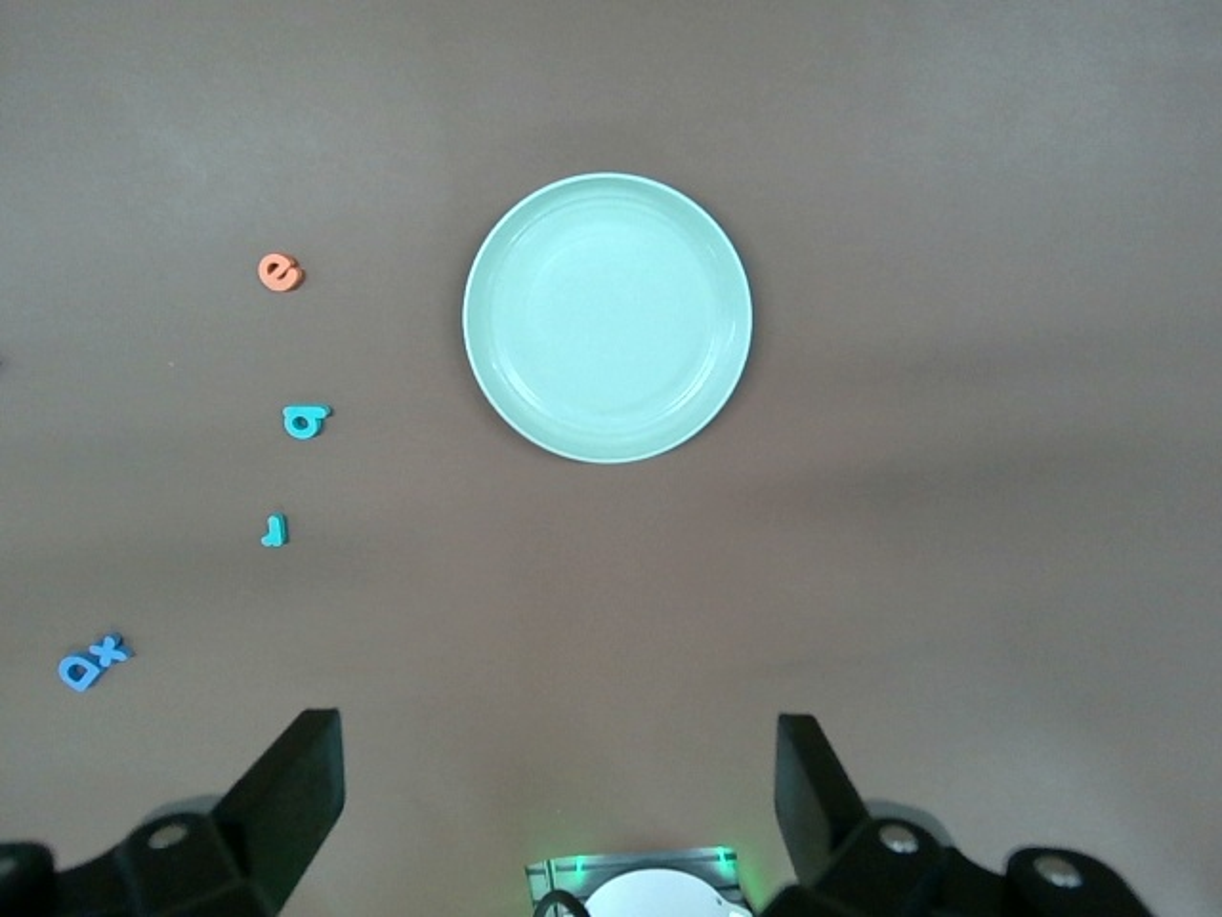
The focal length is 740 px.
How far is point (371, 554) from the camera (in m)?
0.591
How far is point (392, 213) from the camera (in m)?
0.510
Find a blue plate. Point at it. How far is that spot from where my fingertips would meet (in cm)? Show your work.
Where the fingertips would meet: pixel (567, 730), depth ≈ 16.4 cm
Blue plate: pixel (608, 297), depth ≈ 52.5 cm
Ahead = object depth − fingertip depth = 52.5 − 16.4 = 36.1 cm
Right of the fingertips ≈ 0.5 cm
Down from the fingertips ≈ -17.6 cm
Straight-line distance = √(ahead² + right² + down²) = √(36.1² + 0.5² + (-17.6)²) = 40.2 cm
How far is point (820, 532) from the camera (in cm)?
58.5
